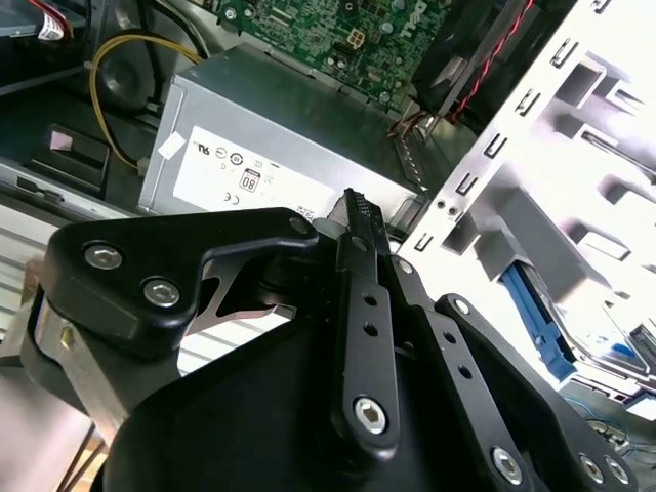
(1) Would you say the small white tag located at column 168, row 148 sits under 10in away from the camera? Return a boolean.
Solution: true
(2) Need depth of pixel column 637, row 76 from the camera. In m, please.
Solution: 0.318m
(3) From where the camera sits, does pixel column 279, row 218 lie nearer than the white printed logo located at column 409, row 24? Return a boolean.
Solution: true
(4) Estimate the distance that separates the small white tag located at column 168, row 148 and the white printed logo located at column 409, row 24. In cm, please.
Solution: 20.0cm
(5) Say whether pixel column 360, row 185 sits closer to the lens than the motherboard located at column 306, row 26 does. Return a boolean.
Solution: true
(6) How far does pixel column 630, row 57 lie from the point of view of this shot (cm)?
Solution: 31.3cm
